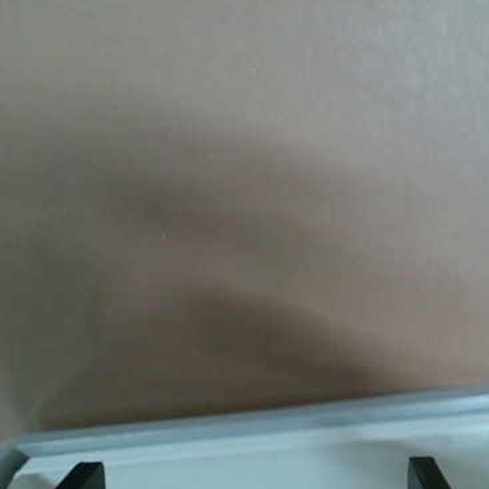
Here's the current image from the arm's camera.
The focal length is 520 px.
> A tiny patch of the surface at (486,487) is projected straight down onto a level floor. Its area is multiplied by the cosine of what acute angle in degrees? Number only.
6
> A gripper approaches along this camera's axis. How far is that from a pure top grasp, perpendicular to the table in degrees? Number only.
18
